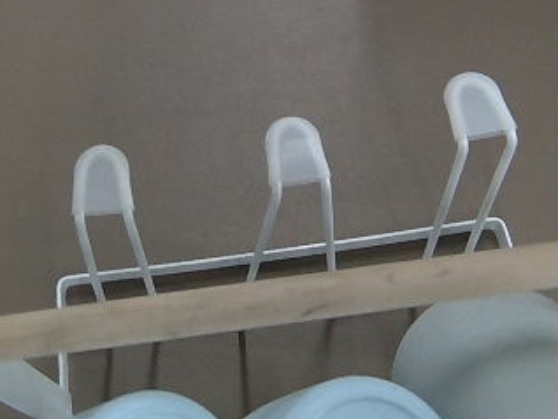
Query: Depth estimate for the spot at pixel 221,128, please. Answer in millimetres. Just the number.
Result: 451
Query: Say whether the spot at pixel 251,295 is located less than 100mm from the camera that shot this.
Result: No
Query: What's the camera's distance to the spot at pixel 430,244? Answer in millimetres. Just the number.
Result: 393
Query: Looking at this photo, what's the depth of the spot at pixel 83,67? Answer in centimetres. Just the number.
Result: 46
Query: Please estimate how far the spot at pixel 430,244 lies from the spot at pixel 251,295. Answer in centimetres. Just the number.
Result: 17
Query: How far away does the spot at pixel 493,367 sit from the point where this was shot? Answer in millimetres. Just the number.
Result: 272
